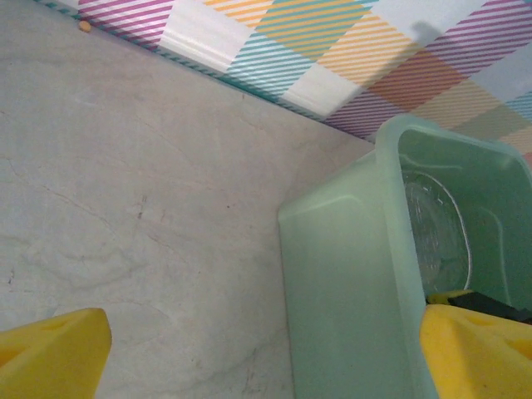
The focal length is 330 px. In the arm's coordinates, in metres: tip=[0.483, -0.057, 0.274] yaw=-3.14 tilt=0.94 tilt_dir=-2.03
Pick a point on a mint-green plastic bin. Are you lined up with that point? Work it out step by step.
Mint-green plastic bin: at (355, 298)
Going straight down, the gripper lands at: (118, 323)
Gap right in the image ≈ 0.168 m
Gap up in the image ≈ 0.019 m
Image right, in the arm's axes = (cos(yaw), sin(yaw)) = (cos(-3.14), sin(-3.14)) = (-1.000, -0.002)
Image up, in the arm's axes = (-sin(yaw), cos(yaw)) = (0.002, -1.000)
Move = gap right × image right + gap up × image up = 0.168 × (-1.000, -0.002) + 0.019 × (0.002, -1.000) = (-0.168, -0.019) m
New position = tip + move = (0.483, -0.057) + (-0.168, -0.019) = (0.315, -0.076) m
Length of the move = √((-0.168)² + (-0.019)²) = 0.169 m
Lined up (within 0.02 m)? 0.169 ≥ 0.02, so no
